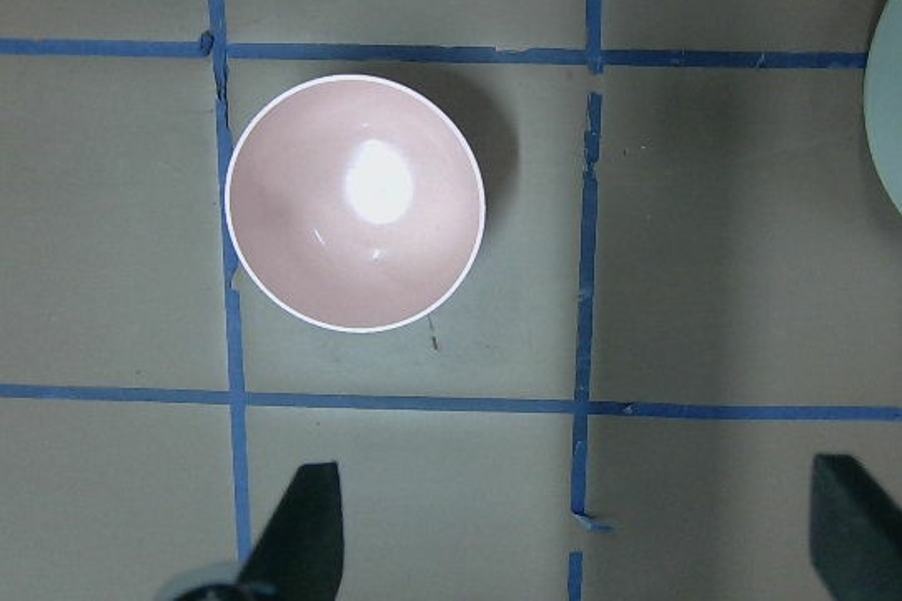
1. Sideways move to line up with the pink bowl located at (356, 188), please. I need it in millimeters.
Close to 115mm left.
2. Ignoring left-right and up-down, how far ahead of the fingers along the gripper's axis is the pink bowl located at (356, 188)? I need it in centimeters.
Looks like 35.6cm.
